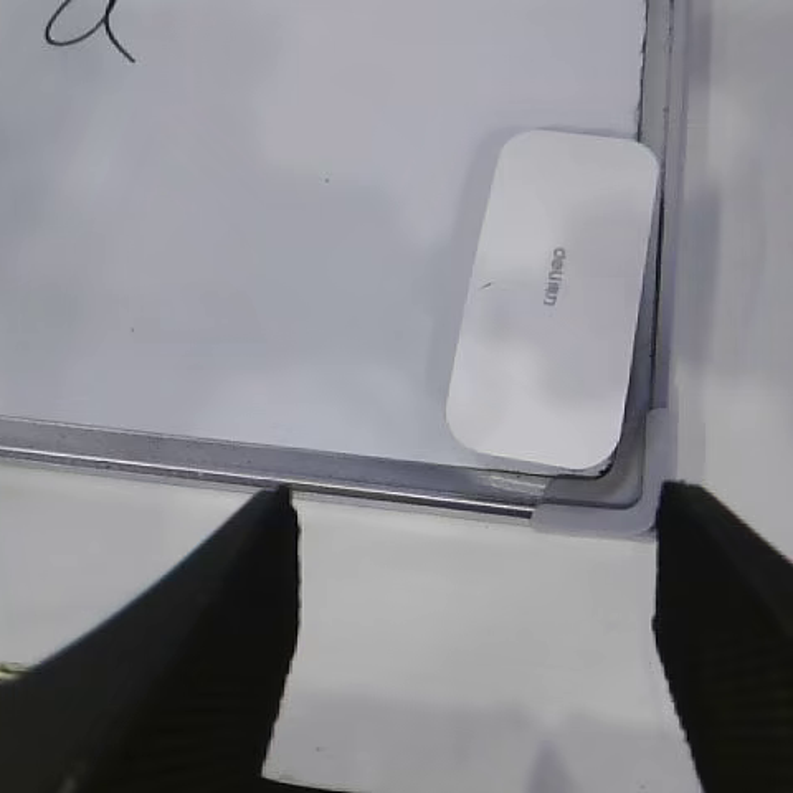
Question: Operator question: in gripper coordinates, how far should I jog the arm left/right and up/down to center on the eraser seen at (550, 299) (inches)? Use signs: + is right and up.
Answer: (+1.2, -1.0)

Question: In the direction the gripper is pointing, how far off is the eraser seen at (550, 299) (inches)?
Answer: 7.0

